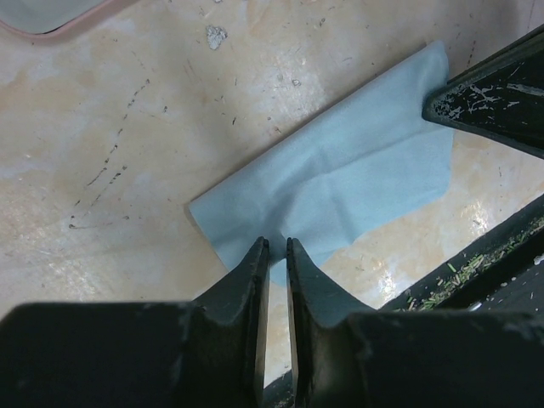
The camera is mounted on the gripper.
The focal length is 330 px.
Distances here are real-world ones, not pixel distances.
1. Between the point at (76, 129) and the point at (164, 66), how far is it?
0.042m.
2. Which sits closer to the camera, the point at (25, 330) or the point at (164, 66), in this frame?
The point at (25, 330).
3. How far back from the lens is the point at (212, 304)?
0.078m.
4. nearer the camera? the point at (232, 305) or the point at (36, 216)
The point at (232, 305).
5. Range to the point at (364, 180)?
0.166m.
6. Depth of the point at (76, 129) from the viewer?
0.128m.
